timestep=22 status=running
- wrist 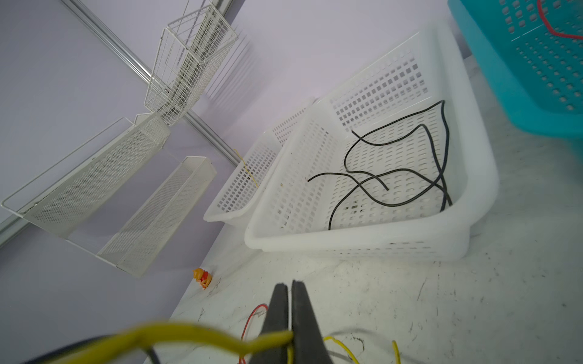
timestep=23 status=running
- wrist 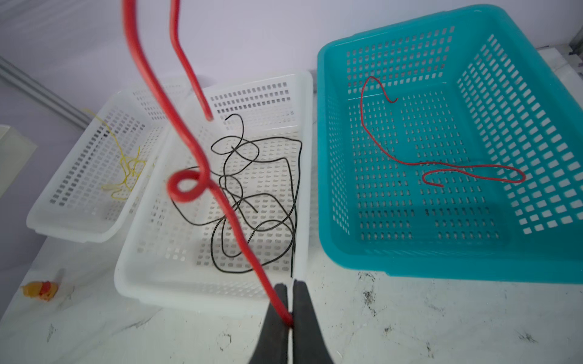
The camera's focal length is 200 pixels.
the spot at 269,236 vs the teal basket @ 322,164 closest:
The teal basket @ 322,164
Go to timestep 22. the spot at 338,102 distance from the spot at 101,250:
66cm
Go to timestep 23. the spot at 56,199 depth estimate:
42cm
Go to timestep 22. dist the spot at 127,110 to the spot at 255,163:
43cm
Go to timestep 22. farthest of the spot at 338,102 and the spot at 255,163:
The spot at 255,163
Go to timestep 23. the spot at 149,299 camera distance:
25cm
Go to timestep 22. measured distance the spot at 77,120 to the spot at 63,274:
37cm
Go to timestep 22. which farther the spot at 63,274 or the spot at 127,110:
The spot at 127,110
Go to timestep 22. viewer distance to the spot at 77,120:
56cm
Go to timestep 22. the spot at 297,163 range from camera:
38cm
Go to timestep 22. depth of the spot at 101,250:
51cm
